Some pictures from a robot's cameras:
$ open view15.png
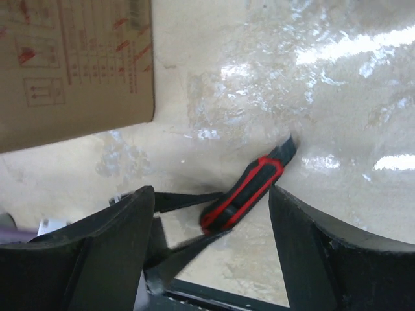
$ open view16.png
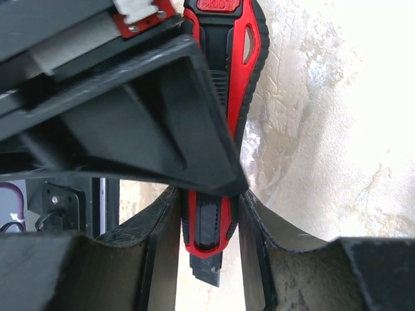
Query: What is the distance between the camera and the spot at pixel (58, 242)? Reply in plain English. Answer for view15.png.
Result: The camera sees the spot at pixel (58, 242) at a depth of 6.7 cm.
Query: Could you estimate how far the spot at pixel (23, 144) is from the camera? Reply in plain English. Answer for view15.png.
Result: The camera is separated from the spot at pixel (23, 144) by 20.2 cm.
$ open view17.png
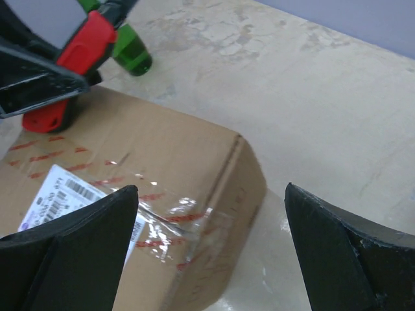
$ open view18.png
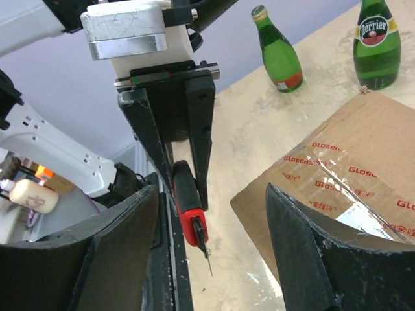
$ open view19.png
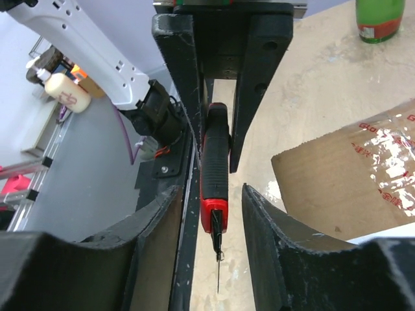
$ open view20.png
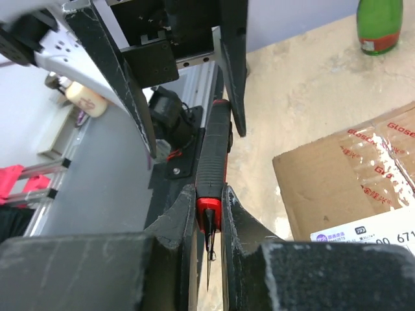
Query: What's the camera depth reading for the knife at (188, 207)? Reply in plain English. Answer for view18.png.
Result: Judging by eye, the knife at (188, 207) is 16.4 cm from the camera.
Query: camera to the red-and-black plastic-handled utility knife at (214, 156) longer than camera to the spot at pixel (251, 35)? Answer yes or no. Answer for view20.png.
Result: no
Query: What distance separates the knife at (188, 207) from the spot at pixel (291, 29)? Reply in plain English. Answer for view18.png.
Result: A string stretched from the knife at (188, 207) to the spot at pixel (291, 29) would measure 63.0 cm.
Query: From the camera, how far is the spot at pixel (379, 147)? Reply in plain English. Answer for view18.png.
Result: The distance from the camera to the spot at pixel (379, 147) is 21.4 cm.
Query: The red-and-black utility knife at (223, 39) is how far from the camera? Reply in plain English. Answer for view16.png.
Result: The camera is separated from the red-and-black utility knife at (223, 39) by 10.7 cm.
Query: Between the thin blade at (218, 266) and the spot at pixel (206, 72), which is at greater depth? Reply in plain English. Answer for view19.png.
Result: Of the thin blade at (218, 266) and the spot at pixel (206, 72), the more distant from the viewpoint is the thin blade at (218, 266).
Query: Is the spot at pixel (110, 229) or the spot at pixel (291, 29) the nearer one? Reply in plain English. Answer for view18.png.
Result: Of the spot at pixel (110, 229) and the spot at pixel (291, 29), nearest the camera position is the spot at pixel (110, 229).
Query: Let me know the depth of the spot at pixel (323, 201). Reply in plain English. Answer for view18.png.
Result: The distance between the lens and the spot at pixel (323, 201) is 21.5 cm.
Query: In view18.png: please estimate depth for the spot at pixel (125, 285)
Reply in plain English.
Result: Seen from the camera, the spot at pixel (125, 285) lies at a depth of 9.1 cm.
